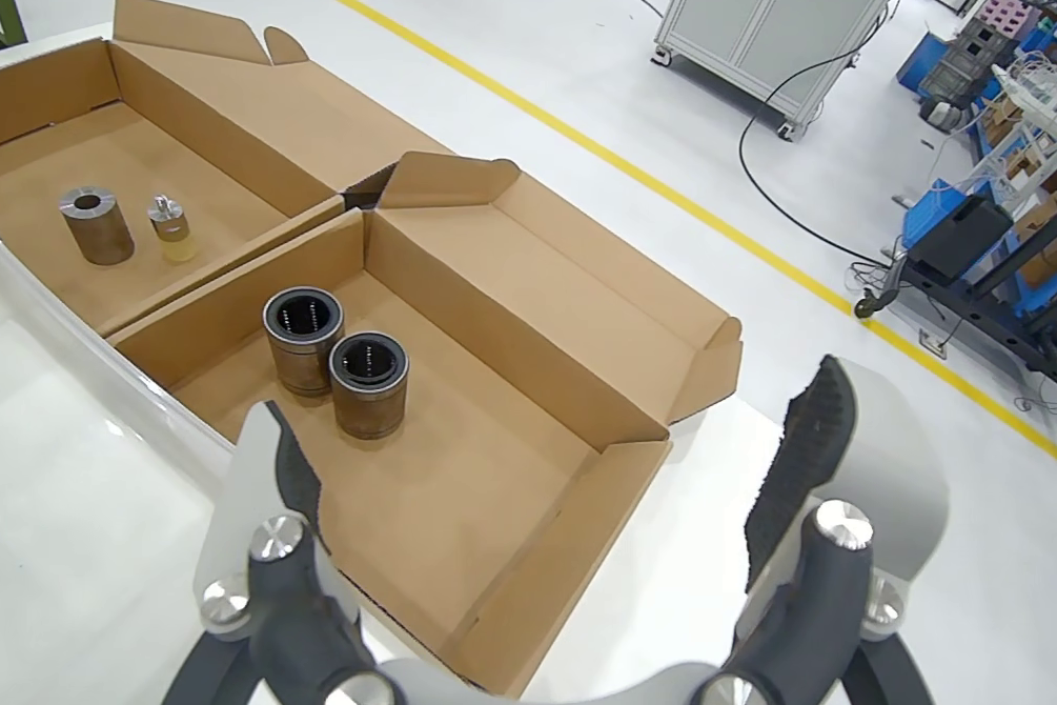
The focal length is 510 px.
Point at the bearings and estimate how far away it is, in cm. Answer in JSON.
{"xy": [365, 382], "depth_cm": 34.0}
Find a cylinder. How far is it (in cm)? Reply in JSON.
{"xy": [95, 226], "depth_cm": 37.3}
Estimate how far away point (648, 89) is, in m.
2.49
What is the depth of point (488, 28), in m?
2.34
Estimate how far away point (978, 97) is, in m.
3.87
